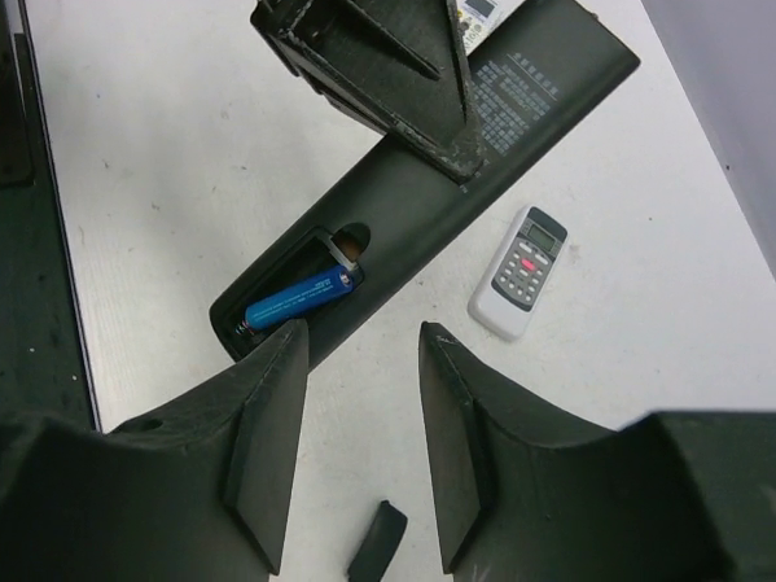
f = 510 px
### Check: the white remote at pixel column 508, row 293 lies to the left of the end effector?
no

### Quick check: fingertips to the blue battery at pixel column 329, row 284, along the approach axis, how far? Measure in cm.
3.0

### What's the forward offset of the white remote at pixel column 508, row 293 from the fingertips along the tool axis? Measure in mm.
194

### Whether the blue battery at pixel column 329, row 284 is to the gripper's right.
no

